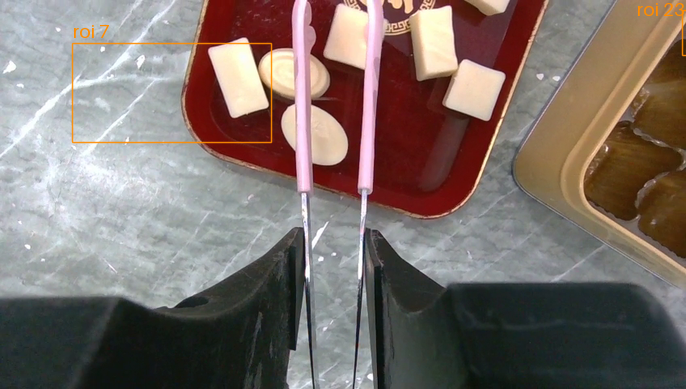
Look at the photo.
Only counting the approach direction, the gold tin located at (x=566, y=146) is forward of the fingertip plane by 5 centimetres.
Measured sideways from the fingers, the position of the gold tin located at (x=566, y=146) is 12 centimetres right.
